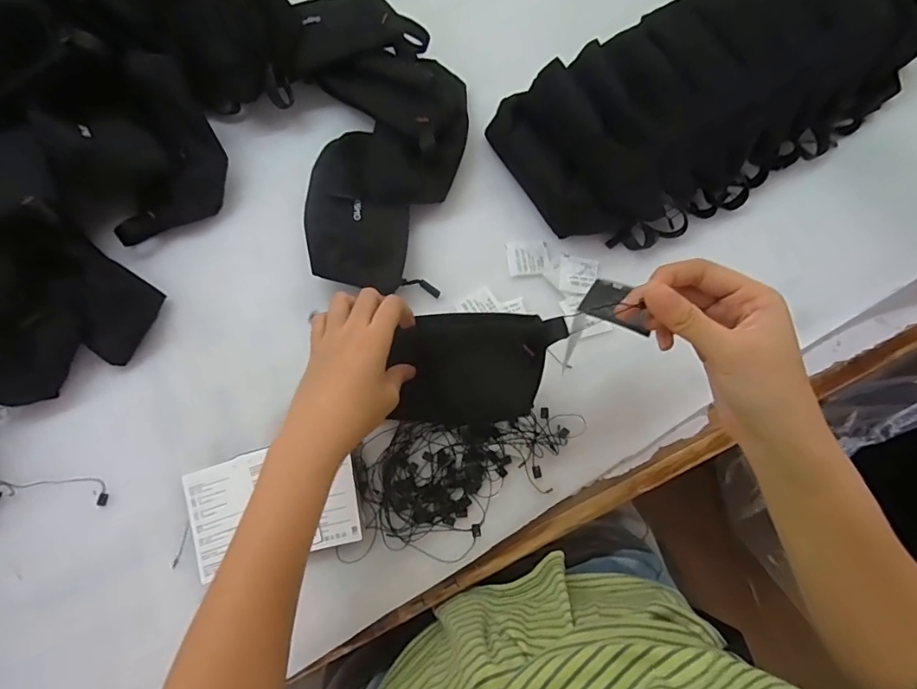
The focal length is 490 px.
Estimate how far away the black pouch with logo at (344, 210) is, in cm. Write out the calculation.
Opposite edges: (366, 132), (351, 286)
True size ≈ 15.7 cm
Size in pixels = √((366 − 351)² + (286 − 132)²) = 155 px
Depth = focal length × true size ÷ size in pixels = 490 × 15.7 ÷ 155 = 49.6 cm
